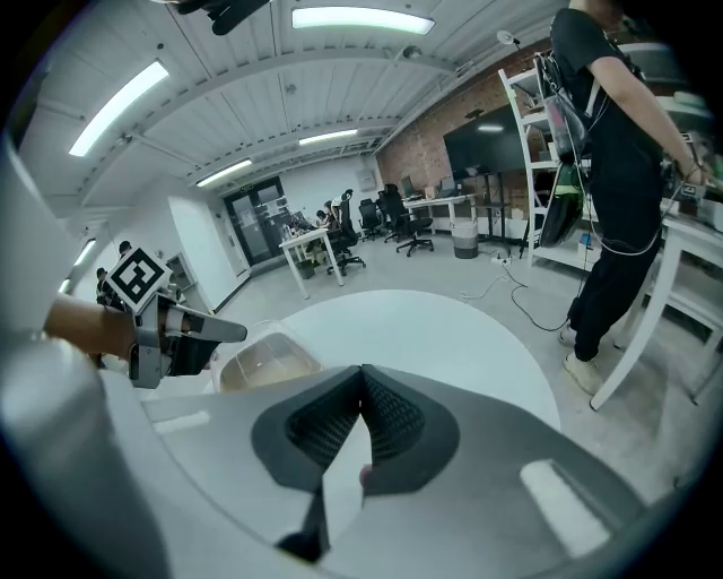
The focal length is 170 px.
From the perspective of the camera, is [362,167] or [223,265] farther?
[362,167]

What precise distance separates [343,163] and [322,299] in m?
5.624

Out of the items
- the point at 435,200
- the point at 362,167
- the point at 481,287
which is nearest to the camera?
the point at 481,287

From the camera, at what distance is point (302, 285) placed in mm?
2387

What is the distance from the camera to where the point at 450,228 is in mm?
3727

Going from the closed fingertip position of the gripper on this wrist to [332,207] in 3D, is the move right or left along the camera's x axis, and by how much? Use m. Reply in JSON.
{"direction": "left", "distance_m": 0.644}

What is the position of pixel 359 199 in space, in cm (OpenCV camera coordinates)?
(-3.4, -316.4, 590.1)

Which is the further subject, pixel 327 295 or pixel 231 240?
pixel 231 240

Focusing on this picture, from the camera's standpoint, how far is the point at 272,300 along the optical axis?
2.892m

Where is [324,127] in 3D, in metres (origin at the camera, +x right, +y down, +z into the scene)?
(-0.898, -3.986, 3.377)

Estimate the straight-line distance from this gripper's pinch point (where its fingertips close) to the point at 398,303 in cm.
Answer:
26.4

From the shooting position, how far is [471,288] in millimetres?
1548

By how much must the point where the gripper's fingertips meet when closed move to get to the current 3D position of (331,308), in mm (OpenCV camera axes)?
(-63, -1, 305)

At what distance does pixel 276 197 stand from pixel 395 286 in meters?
5.470

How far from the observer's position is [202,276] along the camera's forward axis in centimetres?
300.9

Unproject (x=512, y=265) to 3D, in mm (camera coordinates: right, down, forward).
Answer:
(1790, -253, 1655)

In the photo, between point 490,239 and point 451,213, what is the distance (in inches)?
31.05

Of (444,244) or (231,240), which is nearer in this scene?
(444,244)

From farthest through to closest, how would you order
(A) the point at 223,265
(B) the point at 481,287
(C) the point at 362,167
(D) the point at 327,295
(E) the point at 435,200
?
(C) the point at 362,167 > (A) the point at 223,265 > (E) the point at 435,200 > (D) the point at 327,295 > (B) the point at 481,287

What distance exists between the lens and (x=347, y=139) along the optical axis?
14.376ft

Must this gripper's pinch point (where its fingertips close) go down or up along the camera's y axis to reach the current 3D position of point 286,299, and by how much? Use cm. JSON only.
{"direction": "down", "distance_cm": 15.5}

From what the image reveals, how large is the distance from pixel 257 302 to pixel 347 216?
2.334m

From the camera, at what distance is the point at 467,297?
145.2cm

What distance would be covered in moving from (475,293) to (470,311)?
1507 millimetres

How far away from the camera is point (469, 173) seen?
2.118 metres

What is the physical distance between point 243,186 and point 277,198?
49.35 inches

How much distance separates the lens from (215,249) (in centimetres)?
375.4
